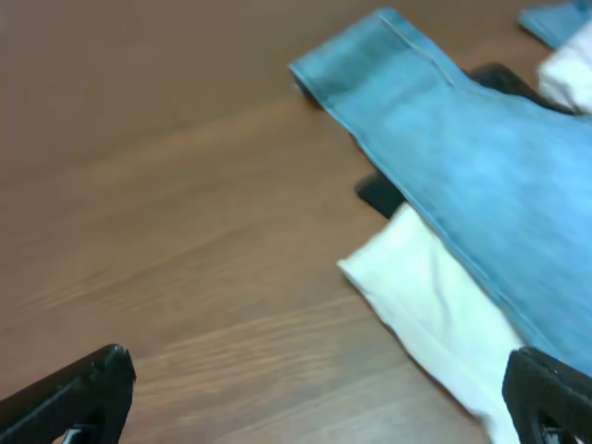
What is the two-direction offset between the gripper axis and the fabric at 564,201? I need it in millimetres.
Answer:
right 199 mm, then down 50 mm
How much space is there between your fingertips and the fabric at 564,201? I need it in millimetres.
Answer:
310 mm
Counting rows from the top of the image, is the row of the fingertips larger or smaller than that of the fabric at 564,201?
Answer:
larger
